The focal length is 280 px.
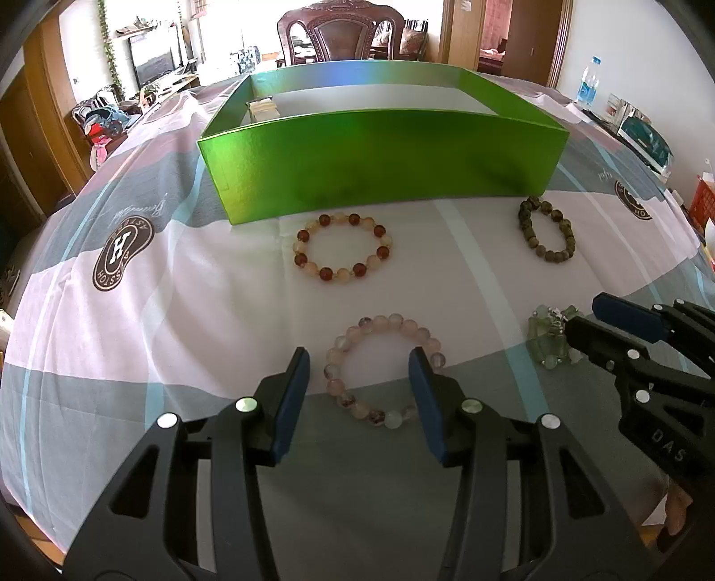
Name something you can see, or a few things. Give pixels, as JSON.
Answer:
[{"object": "pale pink bracelet", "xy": [384, 371]}]

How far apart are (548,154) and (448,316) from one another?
167mm

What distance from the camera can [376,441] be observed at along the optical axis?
107 millimetres

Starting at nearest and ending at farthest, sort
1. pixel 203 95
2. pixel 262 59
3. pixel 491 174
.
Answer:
pixel 491 174, pixel 203 95, pixel 262 59

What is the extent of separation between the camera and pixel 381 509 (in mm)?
88

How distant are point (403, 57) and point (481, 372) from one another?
273.7 cm

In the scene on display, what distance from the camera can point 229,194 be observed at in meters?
0.159

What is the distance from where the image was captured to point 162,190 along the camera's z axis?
21.9cm

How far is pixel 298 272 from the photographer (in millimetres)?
159

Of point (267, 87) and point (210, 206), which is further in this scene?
point (267, 87)

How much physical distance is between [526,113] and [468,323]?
8.68 inches

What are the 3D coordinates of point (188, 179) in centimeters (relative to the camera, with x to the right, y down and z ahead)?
(-17.2, -10.5, 22.6)

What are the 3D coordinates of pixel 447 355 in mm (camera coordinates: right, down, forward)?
(45, 36, 130)

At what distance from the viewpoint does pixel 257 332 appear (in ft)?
0.449

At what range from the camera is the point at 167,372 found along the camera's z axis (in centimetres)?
12.0

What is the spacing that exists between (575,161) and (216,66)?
5113 millimetres

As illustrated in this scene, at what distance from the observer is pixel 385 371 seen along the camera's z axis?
0.126 meters
